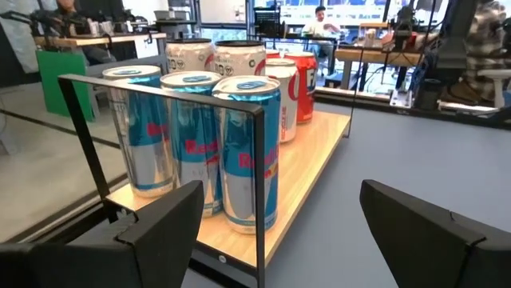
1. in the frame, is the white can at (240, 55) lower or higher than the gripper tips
In the frame, the white can at (240, 55) appears higher than the gripper tips.
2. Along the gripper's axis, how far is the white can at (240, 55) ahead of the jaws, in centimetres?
The white can at (240, 55) is 17.9cm ahead.
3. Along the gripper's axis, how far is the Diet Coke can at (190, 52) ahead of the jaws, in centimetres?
The Diet Coke can at (190, 52) is 21.1cm ahead.
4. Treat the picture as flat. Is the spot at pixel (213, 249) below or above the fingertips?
In the picture, the spot at pixel (213, 249) is below the fingertips.
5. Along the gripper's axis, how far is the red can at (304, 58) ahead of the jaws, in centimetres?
The red can at (304, 58) is 36.1cm ahead.
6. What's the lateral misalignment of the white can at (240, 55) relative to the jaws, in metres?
It comes to 0.028m left.
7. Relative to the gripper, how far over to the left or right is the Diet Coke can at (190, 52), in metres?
Probably 0.087m left.
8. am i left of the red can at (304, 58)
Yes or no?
yes
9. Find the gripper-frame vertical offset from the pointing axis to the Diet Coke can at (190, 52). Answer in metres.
It's 0.056m up.
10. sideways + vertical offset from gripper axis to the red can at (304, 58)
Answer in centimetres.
Shift 6.7cm right and 4.7cm up.
